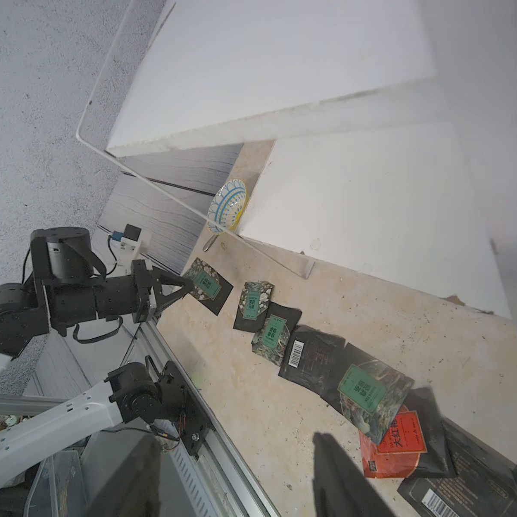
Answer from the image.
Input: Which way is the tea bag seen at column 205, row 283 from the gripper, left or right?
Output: left
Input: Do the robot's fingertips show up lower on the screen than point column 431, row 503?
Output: no
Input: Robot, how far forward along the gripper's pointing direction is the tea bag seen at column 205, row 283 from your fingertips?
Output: 388 mm
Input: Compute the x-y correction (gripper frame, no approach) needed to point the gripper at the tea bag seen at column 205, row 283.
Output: 61 mm left, 154 mm down
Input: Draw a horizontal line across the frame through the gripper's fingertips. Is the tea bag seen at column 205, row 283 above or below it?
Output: above
